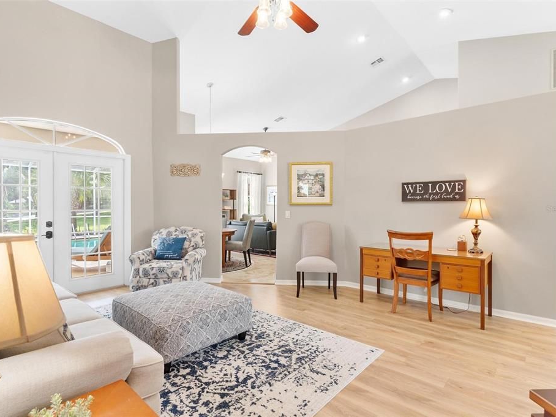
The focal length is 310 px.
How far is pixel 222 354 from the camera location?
8.44ft

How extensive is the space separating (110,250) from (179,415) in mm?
3413

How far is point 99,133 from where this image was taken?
169 inches

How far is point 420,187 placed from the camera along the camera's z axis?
4147mm

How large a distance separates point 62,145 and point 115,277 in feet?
6.68

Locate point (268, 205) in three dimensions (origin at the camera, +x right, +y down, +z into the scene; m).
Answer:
(-0.37, -0.12, 11.70)

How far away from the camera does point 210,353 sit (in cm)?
259

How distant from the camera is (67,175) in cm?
407

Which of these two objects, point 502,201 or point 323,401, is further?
point 502,201

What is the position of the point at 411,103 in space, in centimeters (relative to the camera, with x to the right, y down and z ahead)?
(324, -257, 759)

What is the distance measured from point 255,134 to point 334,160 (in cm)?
133

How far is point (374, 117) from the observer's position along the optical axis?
27.0 feet

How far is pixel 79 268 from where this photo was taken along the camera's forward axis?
4229 mm

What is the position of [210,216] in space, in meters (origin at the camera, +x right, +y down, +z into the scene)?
(-1.09, 0.13, 4.91)

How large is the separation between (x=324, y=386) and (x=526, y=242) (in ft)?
9.37

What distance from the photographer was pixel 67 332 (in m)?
1.38

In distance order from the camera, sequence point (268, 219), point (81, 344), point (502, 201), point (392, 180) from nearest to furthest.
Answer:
1. point (81, 344)
2. point (502, 201)
3. point (392, 180)
4. point (268, 219)

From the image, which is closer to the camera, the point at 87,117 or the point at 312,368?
the point at 312,368

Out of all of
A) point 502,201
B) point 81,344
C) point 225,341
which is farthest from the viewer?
point 502,201

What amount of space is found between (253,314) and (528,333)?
2791 millimetres

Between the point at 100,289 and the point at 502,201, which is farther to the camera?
the point at 100,289

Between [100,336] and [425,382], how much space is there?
2.18 metres

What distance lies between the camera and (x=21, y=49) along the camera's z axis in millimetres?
3538
